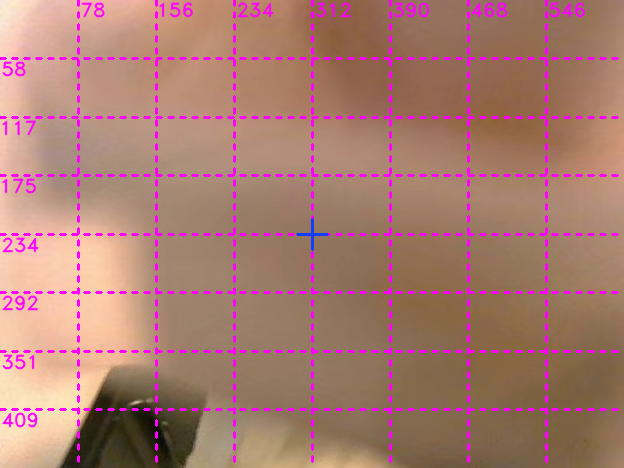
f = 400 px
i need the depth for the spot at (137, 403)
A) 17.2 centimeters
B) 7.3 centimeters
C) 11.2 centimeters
B
